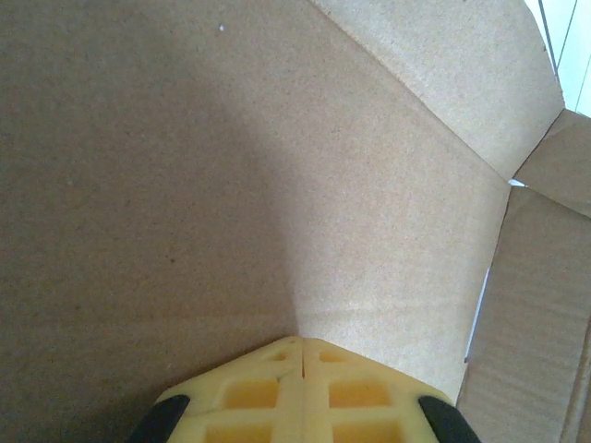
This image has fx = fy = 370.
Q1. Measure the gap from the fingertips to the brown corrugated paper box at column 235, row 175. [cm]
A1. 5.0 cm.

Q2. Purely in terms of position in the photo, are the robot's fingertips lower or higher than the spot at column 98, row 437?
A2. Higher.

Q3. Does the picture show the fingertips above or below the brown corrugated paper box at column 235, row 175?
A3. Below.

